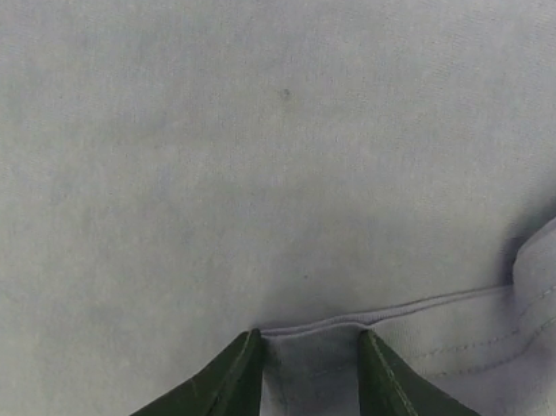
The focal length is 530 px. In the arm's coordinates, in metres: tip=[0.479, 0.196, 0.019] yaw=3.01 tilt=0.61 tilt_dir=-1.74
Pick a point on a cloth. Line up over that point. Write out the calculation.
Cloth: at (146, 153)
Where the gripper would land: (307, 342)
Offset right in the image: about -0.041 m
Offset up in the image: about 0.052 m
Image right, in the arm's axes = (cos(yaw), sin(yaw)) = (cos(3.01), sin(3.01)) = (-0.991, 0.131)
Image up, in the arm's axes = (-sin(yaw), cos(yaw)) = (-0.131, -0.991)
Move = offset right * image right + offset up * image up = -0.041 * (-0.991, 0.131) + 0.052 * (-0.131, -0.991) = (0.034, -0.057) m
Goal = tip + move = (0.479, 0.196) + (0.034, -0.057) = (0.513, 0.139) m
Distance to move = sqrt(0.034^2 + (-0.057)^2) = 0.066 m
Lined up to begin with (within 0.02 m)? 0.066 >= 0.02, so no
